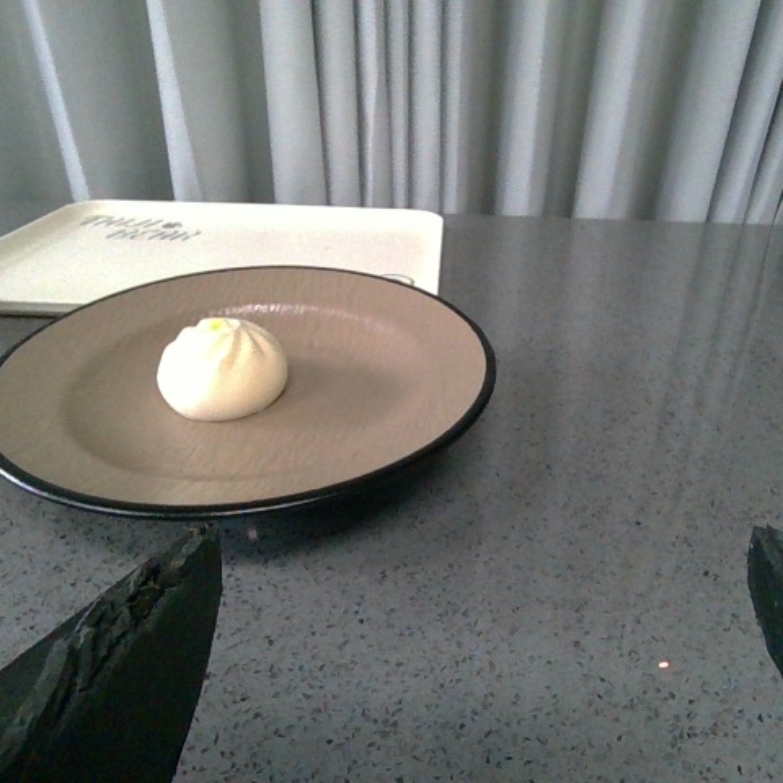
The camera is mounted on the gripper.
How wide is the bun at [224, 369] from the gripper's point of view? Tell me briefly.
I'd estimate 6.0 centimetres.

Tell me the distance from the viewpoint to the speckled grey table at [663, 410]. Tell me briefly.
36.9 centimetres or so.

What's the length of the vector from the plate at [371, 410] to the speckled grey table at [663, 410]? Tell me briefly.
Close to 17.2 centimetres.

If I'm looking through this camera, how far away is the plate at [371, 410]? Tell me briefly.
Somewhere near 31.2 centimetres.

